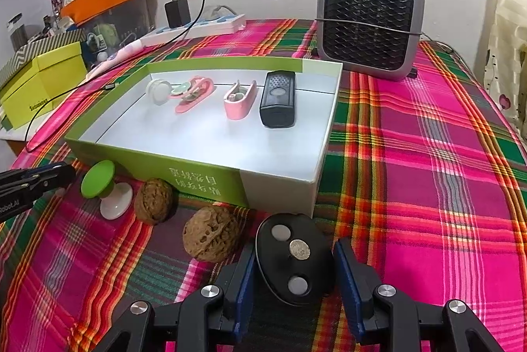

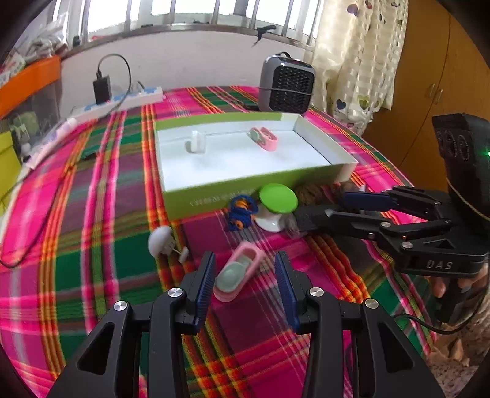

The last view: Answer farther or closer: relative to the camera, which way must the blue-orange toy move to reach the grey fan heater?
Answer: farther
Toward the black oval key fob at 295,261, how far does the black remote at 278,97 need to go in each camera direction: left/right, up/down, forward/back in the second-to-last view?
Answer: right by 1.4 cm, down by 10.1 cm and back by 8.1 cm
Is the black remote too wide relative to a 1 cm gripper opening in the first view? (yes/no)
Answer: yes
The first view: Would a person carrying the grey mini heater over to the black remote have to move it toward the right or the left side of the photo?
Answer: left
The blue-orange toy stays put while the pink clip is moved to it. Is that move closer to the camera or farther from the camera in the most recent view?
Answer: closer
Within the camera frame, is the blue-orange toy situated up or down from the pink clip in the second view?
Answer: down
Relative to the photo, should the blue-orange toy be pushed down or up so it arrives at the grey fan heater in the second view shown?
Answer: up
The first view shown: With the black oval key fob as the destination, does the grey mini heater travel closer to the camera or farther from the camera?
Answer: closer
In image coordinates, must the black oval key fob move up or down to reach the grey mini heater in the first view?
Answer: up
